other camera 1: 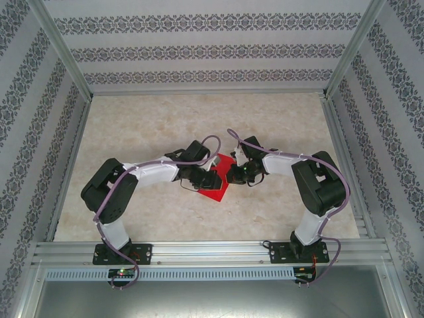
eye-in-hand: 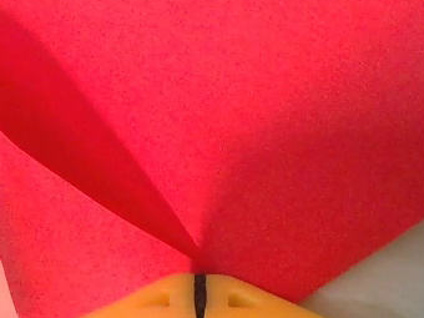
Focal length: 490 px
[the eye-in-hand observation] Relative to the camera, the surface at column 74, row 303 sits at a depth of 114 millimetres.
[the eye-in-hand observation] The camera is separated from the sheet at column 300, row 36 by 68 millimetres.
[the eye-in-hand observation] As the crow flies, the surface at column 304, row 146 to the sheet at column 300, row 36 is 16 millimetres.
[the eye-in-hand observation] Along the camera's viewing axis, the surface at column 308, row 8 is 66 millimetres out.
